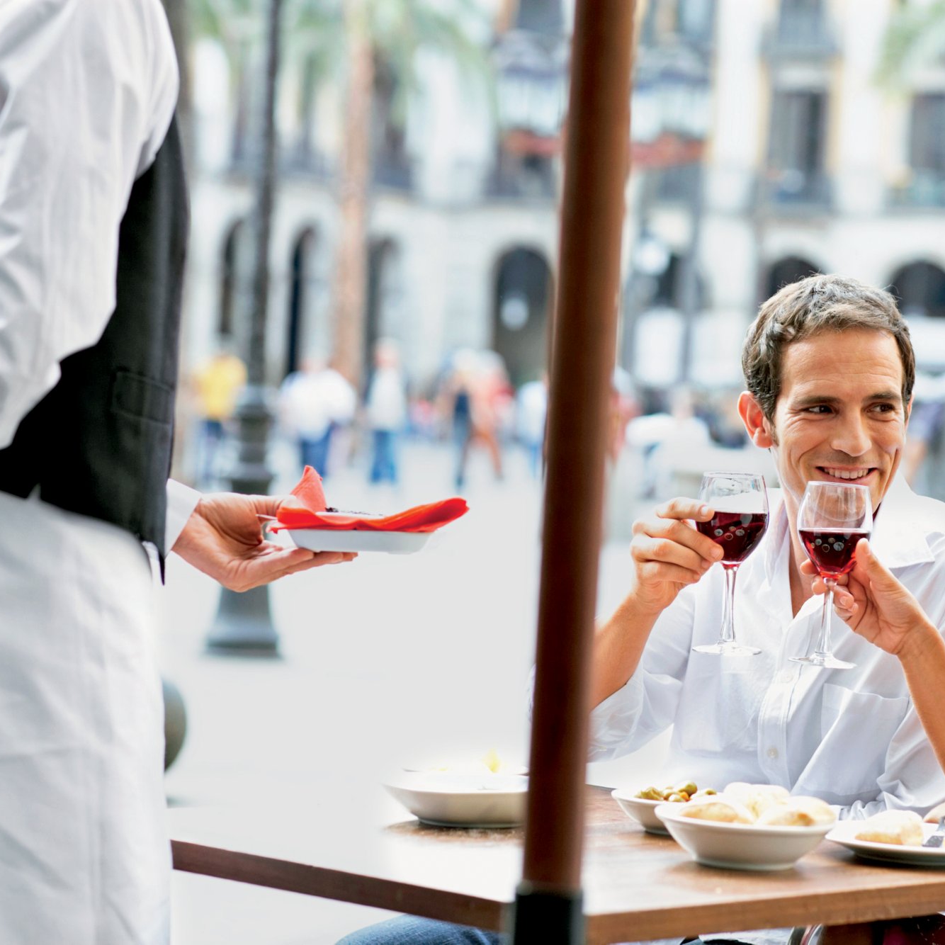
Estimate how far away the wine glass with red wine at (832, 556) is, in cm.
245.9
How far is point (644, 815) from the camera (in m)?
2.336
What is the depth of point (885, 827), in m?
2.205
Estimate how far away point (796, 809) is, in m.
2.105
